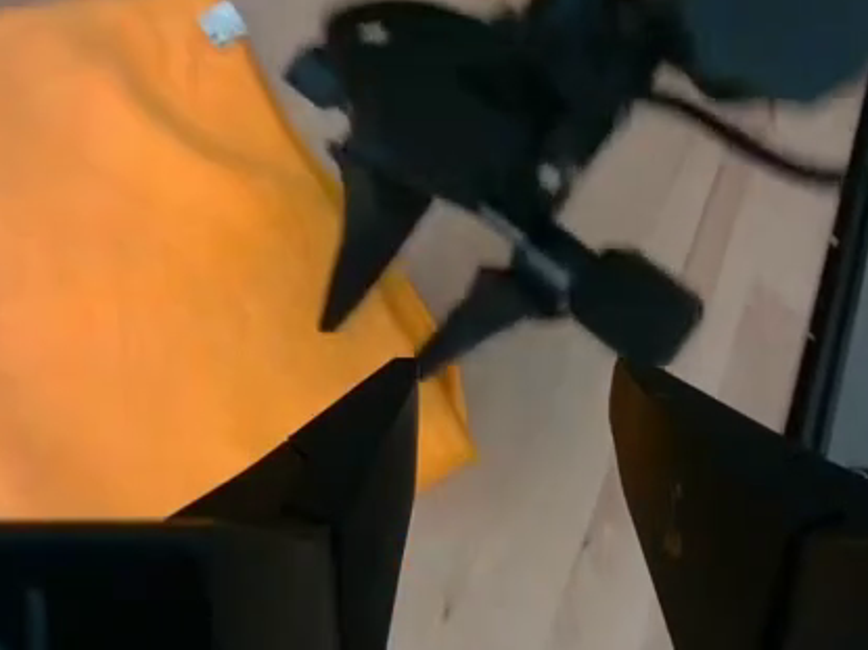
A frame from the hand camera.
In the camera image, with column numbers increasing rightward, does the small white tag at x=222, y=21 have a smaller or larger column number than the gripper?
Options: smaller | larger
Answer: smaller
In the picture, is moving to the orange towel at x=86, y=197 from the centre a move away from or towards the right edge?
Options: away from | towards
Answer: away from
